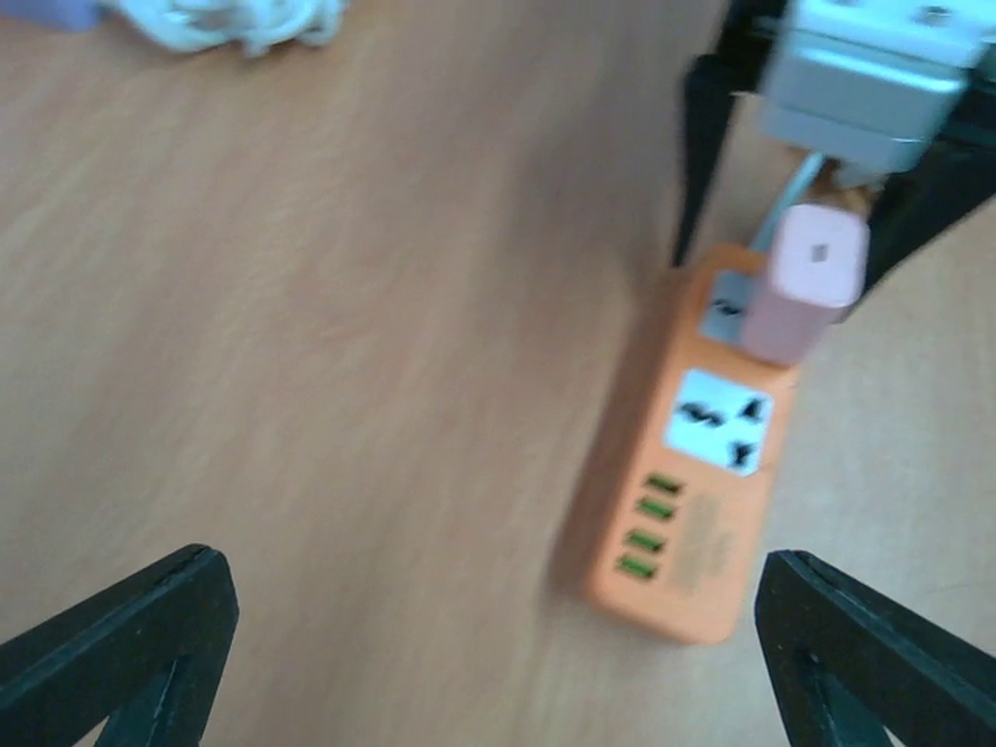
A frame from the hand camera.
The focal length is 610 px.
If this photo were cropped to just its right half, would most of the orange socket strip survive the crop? yes
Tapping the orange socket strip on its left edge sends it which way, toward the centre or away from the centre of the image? away from the centre
